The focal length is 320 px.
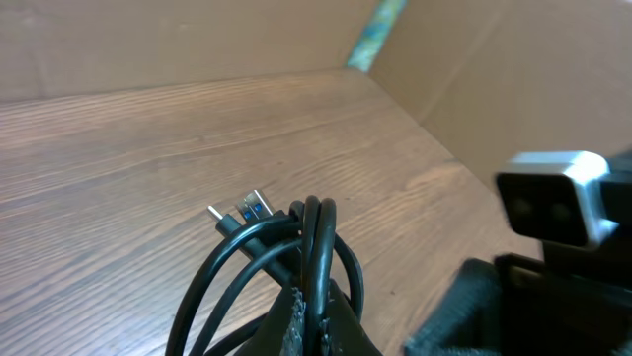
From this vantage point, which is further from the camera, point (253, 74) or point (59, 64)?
point (253, 74)

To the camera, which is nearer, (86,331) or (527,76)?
(86,331)

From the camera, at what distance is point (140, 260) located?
362mm

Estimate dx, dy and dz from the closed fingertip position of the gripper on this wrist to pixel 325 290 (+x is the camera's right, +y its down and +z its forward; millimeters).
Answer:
(3, -6, -17)

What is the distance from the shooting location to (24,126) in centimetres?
41.1

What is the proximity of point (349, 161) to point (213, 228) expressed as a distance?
30.4 centimetres

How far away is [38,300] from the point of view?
30.3cm

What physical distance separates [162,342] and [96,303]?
0.078 meters

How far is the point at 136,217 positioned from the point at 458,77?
0.718 meters

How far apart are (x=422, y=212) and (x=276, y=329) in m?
0.596

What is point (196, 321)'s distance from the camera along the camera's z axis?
1.132 feet

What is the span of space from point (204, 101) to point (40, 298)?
37.8 centimetres

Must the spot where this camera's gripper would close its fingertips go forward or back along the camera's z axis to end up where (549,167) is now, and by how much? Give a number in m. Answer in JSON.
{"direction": "forward", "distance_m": 0.058}

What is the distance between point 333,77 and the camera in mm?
831

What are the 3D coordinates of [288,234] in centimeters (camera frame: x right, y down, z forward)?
(-1.0, 2.0, 11.4)

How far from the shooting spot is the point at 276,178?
525 mm

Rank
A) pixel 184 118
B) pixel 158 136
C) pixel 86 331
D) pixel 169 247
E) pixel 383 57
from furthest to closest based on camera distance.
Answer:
pixel 383 57 > pixel 184 118 > pixel 158 136 > pixel 169 247 > pixel 86 331

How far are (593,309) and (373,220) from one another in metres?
0.407

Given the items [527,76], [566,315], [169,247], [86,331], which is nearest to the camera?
[566,315]

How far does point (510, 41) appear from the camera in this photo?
0.657m

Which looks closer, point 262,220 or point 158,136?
point 262,220

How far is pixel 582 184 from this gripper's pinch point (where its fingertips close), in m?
0.129

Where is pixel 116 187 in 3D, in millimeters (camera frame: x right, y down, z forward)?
(-257, 11, 407)

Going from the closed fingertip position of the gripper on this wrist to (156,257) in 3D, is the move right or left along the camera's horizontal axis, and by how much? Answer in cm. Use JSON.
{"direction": "left", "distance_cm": 18.6}

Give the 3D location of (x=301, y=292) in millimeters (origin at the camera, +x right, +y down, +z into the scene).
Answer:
(-4, 28, 80)

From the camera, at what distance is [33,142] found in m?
0.401

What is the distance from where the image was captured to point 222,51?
1.945ft
